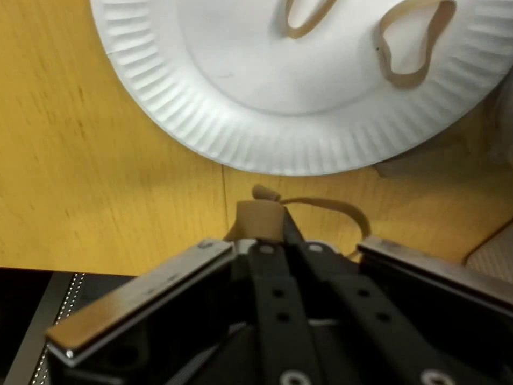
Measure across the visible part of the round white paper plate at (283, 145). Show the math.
True size: about 21.3 cm
Opposite edges: (124, 86), (494, 86)
Size in the image = 494 - 124 = 370 px
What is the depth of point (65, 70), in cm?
26.8
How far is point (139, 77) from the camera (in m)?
0.248
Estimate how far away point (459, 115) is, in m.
0.229
